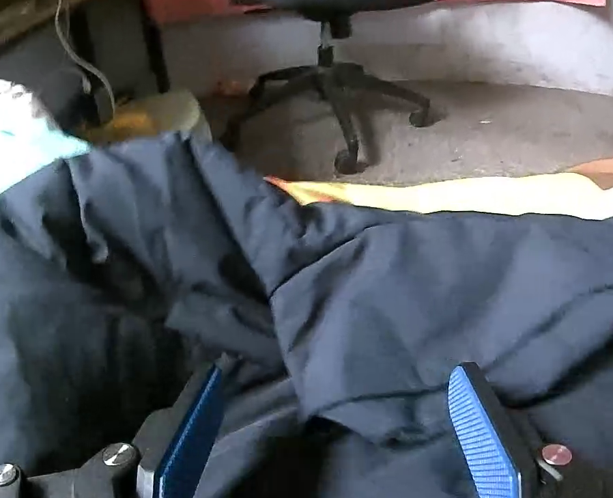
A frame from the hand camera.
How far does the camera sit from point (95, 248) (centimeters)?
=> 15.3 centimeters
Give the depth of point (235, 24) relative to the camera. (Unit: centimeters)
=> 138.3 centimeters
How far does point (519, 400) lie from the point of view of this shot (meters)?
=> 0.108 meters
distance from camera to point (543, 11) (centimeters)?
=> 134.7 centimeters
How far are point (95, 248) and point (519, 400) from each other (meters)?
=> 0.161 meters
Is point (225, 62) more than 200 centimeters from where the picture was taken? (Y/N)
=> N
